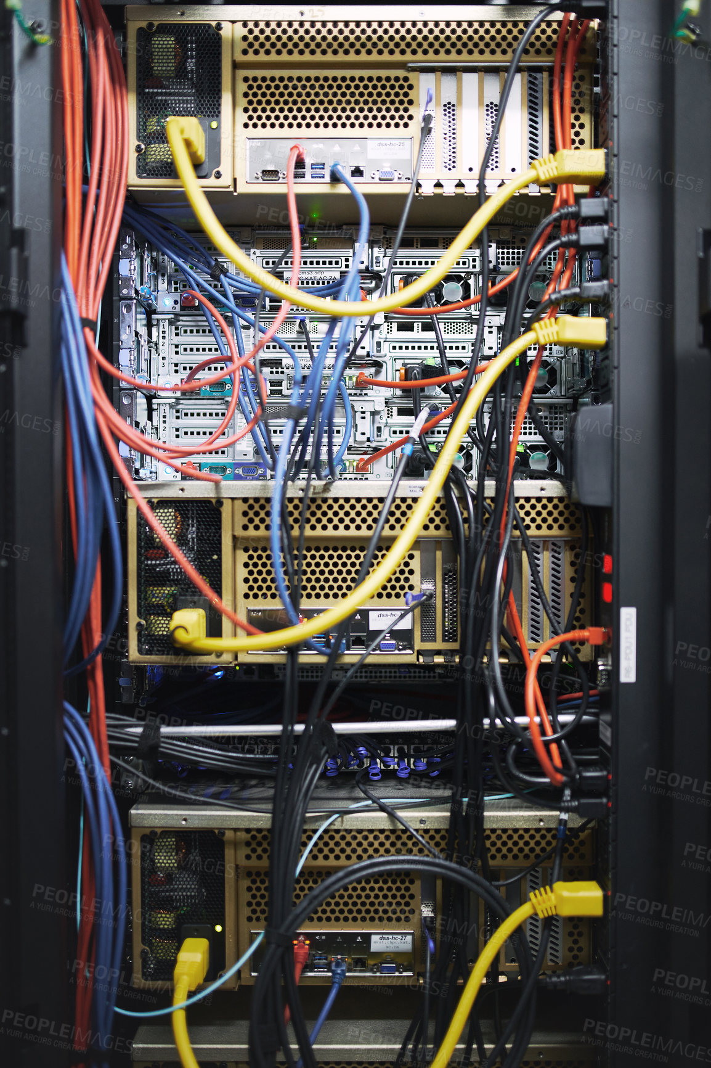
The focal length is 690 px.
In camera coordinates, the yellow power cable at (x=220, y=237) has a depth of 61 cm.
